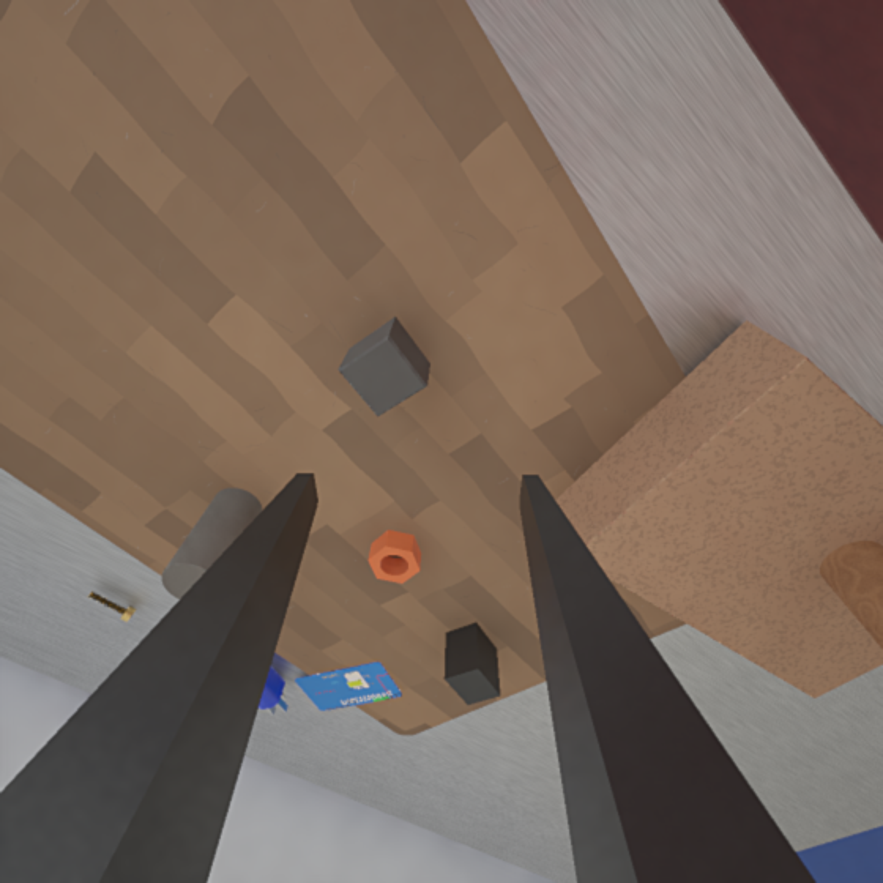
The gap between the jaw tips and the block at (385, 368) is about 3.8 in.
Seen from the wrist camera, the box at (745, 508) is offset from the fingertips by 6.6 in to the right.
The bolt sits 14.1 in from the gripper's fingertips.
Distance from the fingertips to the card: 14.0 in.
The fingertips would draw level with the block at (472, 664) after a forward move of 3.4 in.
By my estimate, the box at (745, 508) is 10.2 in from the camera.
In this image, the block at (472, 664) sits on the gripper's right.
The nut lies to the gripper's left.
